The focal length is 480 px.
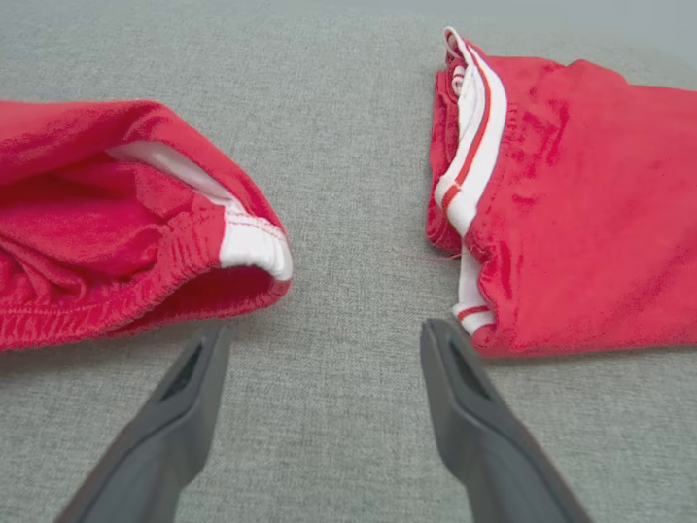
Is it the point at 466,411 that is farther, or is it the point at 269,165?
the point at 269,165

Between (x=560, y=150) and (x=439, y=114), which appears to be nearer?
(x=560, y=150)

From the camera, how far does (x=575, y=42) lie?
0.360m

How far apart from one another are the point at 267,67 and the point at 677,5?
1.935 ft

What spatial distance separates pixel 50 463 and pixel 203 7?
0.321 m

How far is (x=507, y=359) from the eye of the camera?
6.58 inches

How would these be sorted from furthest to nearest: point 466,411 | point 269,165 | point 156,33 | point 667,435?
point 156,33
point 269,165
point 667,435
point 466,411

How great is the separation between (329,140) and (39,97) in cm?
15.1

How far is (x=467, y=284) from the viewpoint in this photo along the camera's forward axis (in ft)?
0.574

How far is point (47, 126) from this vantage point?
0.139 m

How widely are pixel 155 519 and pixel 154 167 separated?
115mm

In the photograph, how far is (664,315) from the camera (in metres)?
0.168

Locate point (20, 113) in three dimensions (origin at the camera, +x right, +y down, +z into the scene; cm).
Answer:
(-10.2, -4.6, 14.5)

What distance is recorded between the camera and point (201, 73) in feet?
0.876

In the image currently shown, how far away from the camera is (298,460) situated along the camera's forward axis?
0.139 metres

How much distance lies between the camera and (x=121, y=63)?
0.268 m

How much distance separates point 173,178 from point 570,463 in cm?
15.0

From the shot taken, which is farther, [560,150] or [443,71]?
[443,71]

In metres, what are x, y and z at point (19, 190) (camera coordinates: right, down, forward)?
(-0.108, -0.024, 0.152)

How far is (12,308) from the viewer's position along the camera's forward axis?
0.142 meters

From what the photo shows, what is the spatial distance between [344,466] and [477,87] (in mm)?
174

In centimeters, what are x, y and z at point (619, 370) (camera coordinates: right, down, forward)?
(9.3, 3.8, 16.7)

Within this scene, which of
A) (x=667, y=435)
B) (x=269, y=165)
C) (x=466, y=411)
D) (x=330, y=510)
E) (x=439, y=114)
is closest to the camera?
(x=466, y=411)
